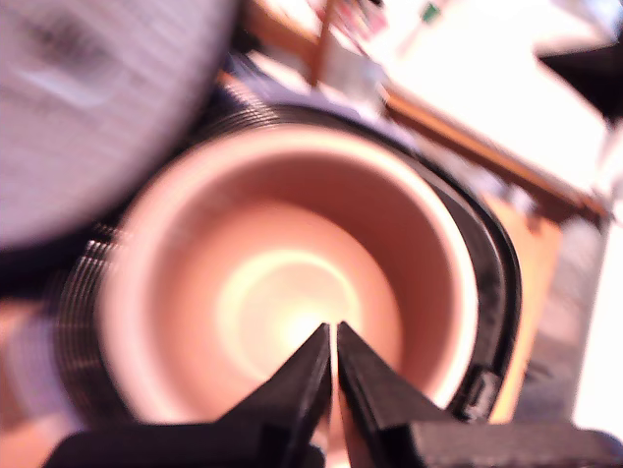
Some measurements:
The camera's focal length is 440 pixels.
Operator: Does the spot at pixel (3, 403) lie farther from the camera than the spot at pixel (424, 416)? Format: JSON
Robot: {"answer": true}
Operator: Need the camera-distance difference: the spot at pixel (528, 328) minus the spot at pixel (507, 245). Give it in cm. Roughly is fine. Format: JSON
Robot: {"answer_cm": 18}
Operator: How far back from the lens is the spot at pixel (434, 450)? Give it in cm. Roughly is fine. Format: JSON
Robot: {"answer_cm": 5}
Operator: distance camera the spot at pixel (222, 441)
Give it in cm. Roughly is fine. Format: JSON
Robot: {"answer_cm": 6}
Operator: please estimate depth for the spot at pixel (601, 333)
Give it in cm. Roughly is fine. Format: JSON
Robot: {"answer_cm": 43}
